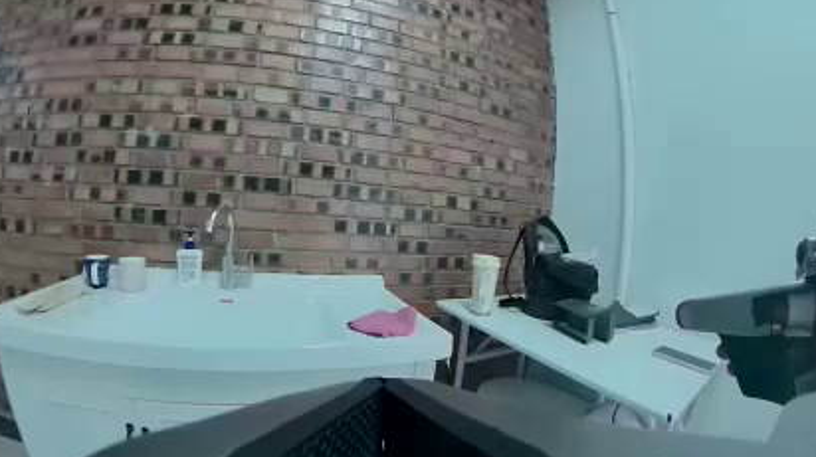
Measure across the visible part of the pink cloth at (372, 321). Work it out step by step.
Physical size ~ 15.8 cm
Opposite edges: (349, 321), (416, 321)
Apparent size = 416 - 349 = 67 px
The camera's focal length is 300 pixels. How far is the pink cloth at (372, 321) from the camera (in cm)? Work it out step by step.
Distance = focal length * physical size / apparent size = 300 * 15.8 / 67 = 70.7 cm
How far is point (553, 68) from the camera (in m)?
1.309
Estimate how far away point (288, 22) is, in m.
0.891
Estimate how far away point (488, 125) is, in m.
1.188
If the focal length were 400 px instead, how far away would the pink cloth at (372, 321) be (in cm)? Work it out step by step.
Distance = focal length * physical size / apparent size = 400 * 15.8 / 67 = 94.3 cm
